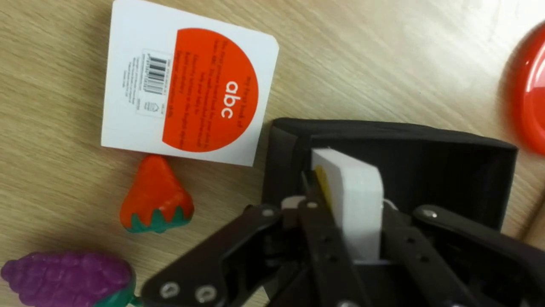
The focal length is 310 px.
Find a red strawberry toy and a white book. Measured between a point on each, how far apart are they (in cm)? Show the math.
Red strawberry toy: pixel (155, 195), depth ≈ 18.8 cm
White book: pixel (209, 90), depth ≈ 20.1 cm
Difference across the image ≈ 7.3 cm
Depth difference = 20.1 − 18.8 = 1.3 cm
Distance = √(difference across the image² + depth difference²) = √(7.3² + 1.3²) = 7.4 cm
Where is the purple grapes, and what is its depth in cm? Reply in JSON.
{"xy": [70, 276], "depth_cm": 19.2}
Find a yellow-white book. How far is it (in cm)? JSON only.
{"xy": [363, 183], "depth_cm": 11.2}
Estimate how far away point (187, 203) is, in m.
0.201
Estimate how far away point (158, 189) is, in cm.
19.2
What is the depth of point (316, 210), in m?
0.122
